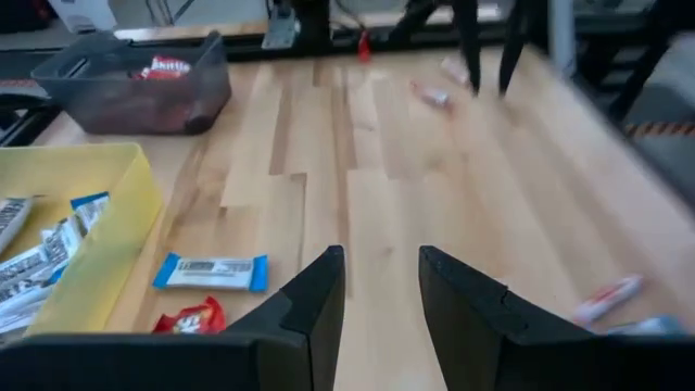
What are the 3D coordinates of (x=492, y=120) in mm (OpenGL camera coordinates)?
(180, 100, -444)

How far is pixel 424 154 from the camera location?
40.3 centimetres

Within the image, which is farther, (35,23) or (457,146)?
(35,23)

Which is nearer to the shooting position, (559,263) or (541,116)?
(559,263)

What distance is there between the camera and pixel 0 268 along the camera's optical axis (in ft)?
0.977

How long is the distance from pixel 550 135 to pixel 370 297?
0.303m

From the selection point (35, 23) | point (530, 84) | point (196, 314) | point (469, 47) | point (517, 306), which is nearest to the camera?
point (517, 306)

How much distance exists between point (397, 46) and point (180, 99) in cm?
35.1

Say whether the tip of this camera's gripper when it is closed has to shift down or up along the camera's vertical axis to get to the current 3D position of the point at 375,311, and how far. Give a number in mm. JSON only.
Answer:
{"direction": "down", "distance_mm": 69}

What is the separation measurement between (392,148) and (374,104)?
0.318 feet

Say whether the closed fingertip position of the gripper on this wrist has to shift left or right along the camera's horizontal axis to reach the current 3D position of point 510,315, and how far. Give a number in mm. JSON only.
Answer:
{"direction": "right", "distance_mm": 19}

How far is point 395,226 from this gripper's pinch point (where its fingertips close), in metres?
0.227

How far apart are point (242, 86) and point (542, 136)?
417 millimetres

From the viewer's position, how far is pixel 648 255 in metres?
0.299

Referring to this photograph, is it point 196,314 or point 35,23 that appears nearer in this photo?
point 196,314

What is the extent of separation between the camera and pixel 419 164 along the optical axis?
391 mm

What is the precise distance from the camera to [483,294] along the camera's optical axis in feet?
0.237

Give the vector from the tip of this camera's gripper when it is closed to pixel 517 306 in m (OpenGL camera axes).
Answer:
(0.022, -0.002, 0.043)

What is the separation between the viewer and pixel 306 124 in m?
0.452

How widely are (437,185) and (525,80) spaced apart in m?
0.264

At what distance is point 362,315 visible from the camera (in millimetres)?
274

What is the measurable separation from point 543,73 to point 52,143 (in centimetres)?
68.3

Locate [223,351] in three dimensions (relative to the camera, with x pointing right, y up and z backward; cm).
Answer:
(-1.3, -1.5, -3.5)

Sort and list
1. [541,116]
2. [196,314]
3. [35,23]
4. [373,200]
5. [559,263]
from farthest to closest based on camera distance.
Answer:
[35,23], [541,116], [373,200], [559,263], [196,314]

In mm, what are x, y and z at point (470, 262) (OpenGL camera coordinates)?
(104, -55, -303)

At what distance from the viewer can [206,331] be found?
0.855 feet

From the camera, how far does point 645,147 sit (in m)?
0.396
